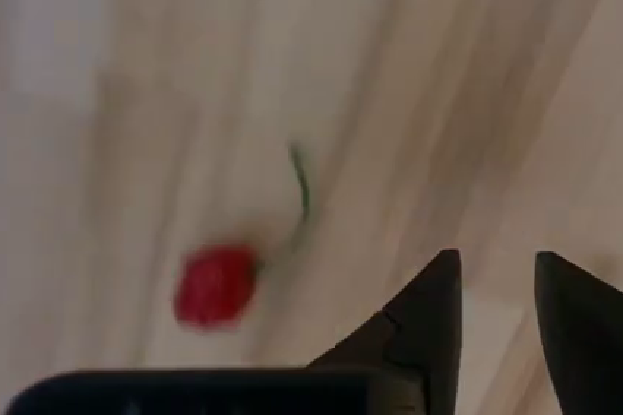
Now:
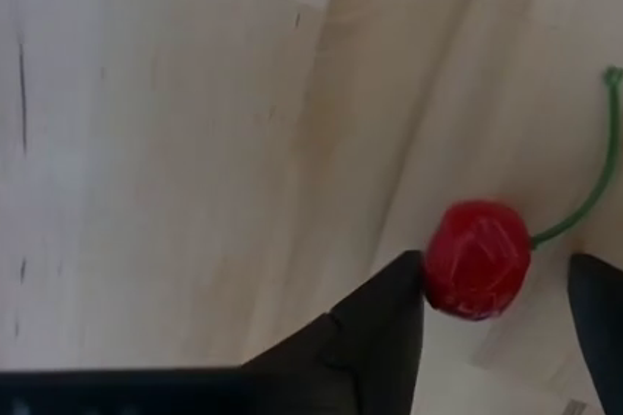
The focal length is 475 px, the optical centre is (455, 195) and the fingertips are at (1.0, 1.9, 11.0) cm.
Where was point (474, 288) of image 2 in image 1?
[213, 309]
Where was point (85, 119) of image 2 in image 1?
out of view
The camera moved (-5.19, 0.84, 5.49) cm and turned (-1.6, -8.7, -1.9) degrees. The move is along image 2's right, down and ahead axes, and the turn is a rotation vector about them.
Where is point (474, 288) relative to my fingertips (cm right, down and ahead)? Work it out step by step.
Match in image 1: (213, 309)
Lens distortion: small
With the camera's turn undone = (213, 309) rotated by (1.6, 8.7, 1.9) degrees = (296, 282)
Parallax in x = 296 - 474 = -178 px
Pixels from centre = 296 - 455 = -159 px
Depth = (focal length · move right - pixels from centre · move ahead) / parallax = (475 · (-5.19) - (-159) · 5.49) / (-178) = (-2465.25 - (-872.91)) / (-178) = -1592.34 / (-178) = 8.9 cm
Right of the camera = (x - centre x) · depth / focal length = (474 - 455) · 8.9 / 475 = 0.4 cm
Down from the camera = (y - centre y) · depth / focal length = (288 - 195) · 8.9 / 475 = 1.7 cm
Offset = (right, down, depth) - fingertips = (0.4, 1.7, 8.9) - (1.0, 1.9, 11.0) = (-0.6, -0.2, -2.1) cm
Between the fingers? yes
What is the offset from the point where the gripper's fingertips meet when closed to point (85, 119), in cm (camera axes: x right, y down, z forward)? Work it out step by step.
Match in image 1: out of view, so can't triangulate
Depth ≈ 10.7 cm
Right of the camera ≈ -8.5 cm
Down from the camera ≈ -1.7 cm
Offset = (right, down, depth) - fingertips = (-8.5, -1.7, 10.7) - (1.0, 1.9, 11.0) = (-9.5, -3.6, -0.3) cm
Between the fingers? no
